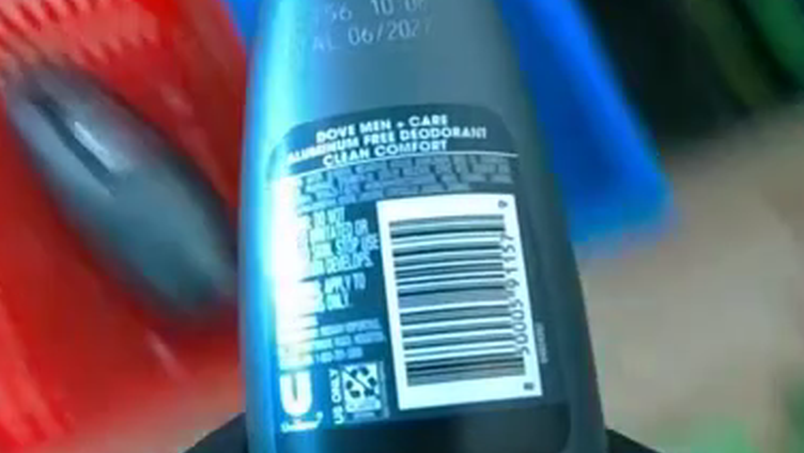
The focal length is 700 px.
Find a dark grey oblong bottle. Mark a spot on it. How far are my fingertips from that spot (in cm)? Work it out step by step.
Where the fingertips would meet: at (418, 446), depth ≈ 11.0 cm
Dark grey oblong bottle: at (426, 428), depth ≈ 7.6 cm
Forward = object depth − fingertip depth = 7.6 − 11.0 = -3.4 cm
Right of the fingertips ≈ -0.2 cm
Down from the fingertips ≈ -0.8 cm
Straight-line distance = √(forward² + right² + down²) = √((-3.4)² + (-0.2)² + (-0.8)²) = 3.5 cm
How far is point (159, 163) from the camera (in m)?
0.215
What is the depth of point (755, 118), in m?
0.299
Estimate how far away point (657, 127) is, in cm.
29.9
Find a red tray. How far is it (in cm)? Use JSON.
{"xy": [75, 372], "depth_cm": 23.3}
